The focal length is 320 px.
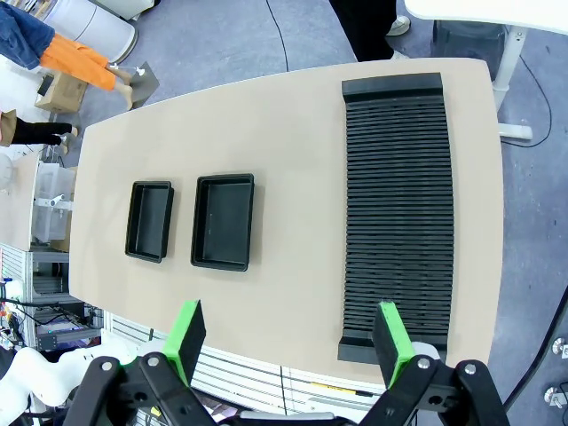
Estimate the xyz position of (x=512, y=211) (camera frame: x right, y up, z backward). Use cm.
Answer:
(101.1, 4.5, -114.8)

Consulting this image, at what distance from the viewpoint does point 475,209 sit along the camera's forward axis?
0.458 meters

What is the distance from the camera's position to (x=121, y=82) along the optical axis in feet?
6.339

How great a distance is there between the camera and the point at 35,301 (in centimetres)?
147.6

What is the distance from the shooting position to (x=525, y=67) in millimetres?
1119

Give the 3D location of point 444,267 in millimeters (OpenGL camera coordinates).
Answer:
(254, -73, -456)

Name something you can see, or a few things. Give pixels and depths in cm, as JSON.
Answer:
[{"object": "long black ribbed rack", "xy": [398, 204], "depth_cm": 49.5}]

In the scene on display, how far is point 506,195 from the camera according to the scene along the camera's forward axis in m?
1.164

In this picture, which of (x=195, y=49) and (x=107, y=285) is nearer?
(x=107, y=285)

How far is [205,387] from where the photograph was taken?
2.658 ft

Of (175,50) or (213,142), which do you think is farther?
(175,50)

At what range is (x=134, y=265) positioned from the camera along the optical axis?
0.767 metres

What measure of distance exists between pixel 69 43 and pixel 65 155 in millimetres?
1347

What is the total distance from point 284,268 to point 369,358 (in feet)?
0.748

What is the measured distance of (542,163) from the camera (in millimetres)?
1089

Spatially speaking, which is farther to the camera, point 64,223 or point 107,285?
point 64,223

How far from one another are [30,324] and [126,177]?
147.0cm

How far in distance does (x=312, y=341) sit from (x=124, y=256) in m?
0.553
